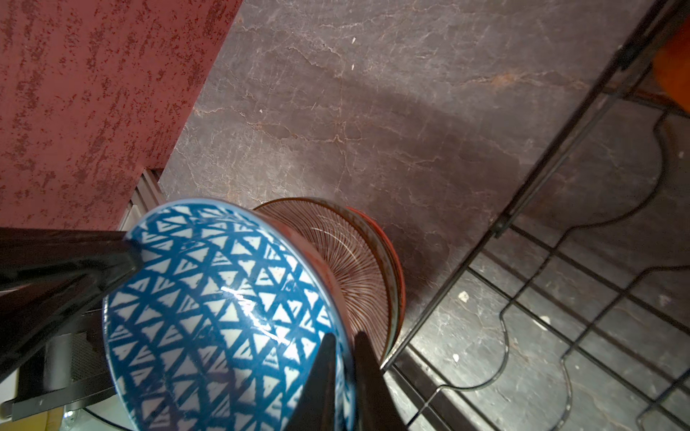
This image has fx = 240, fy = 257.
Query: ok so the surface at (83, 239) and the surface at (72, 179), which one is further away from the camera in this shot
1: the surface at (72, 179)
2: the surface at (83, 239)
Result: 1
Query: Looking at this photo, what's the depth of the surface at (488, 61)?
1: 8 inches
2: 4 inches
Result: 1
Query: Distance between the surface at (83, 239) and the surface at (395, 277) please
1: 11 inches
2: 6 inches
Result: 2
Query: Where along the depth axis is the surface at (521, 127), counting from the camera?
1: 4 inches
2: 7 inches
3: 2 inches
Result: 2
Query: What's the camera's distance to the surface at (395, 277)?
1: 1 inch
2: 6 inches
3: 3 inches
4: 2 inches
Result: 2
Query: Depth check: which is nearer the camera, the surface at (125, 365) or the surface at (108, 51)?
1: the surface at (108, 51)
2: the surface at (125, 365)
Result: 2
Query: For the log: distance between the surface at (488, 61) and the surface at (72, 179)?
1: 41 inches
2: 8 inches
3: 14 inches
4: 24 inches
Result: 4
